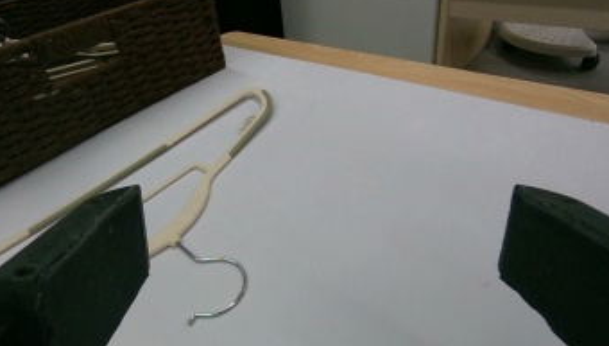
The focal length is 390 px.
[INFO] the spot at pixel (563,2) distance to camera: 120.0 centimetres
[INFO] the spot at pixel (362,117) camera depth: 40.9 centimetres
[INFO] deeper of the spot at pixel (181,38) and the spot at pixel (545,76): The spot at pixel (545,76)
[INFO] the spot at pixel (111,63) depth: 43.1 centimetres
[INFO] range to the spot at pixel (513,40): 173.5 centimetres
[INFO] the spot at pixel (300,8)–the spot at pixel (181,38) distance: 137.0 centimetres
